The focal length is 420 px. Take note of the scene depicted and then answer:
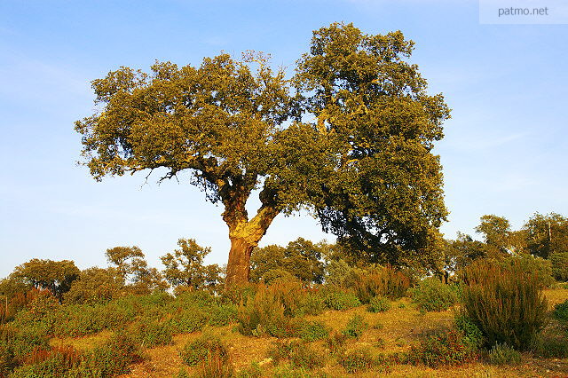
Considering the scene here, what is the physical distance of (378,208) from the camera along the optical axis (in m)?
18.4

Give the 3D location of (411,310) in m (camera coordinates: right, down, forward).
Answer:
(4.38, 4.17, 14.55)

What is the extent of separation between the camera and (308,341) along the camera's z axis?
11336 mm

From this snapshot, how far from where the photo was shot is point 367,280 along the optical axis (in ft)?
55.1

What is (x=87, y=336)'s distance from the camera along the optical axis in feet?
43.6

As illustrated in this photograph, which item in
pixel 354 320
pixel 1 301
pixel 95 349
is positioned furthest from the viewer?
pixel 1 301

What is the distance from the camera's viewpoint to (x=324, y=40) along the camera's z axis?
22.5 metres

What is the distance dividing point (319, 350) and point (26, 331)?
8128 millimetres

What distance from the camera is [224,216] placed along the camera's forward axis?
22.2 metres

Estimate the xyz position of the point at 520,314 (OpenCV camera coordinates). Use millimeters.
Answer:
(4701, 2496, 8406)

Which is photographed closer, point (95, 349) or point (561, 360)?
point (561, 360)

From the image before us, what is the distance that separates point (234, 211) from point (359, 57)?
10.1 m

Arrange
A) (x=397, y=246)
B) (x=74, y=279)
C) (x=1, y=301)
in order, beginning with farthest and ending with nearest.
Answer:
(x=74, y=279), (x=397, y=246), (x=1, y=301)

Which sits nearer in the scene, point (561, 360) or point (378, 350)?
point (561, 360)

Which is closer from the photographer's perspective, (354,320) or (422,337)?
(422,337)

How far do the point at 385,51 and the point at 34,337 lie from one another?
64.1 feet

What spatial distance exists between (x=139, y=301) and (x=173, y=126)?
304 inches

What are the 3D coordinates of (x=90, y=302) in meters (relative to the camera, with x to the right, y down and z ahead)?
(-8.08, 4.74, 17.70)

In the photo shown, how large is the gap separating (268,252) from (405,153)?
157 feet

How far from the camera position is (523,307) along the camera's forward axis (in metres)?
8.33

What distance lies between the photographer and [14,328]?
11570 mm

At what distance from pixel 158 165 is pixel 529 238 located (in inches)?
2920

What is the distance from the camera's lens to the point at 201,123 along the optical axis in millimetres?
19688
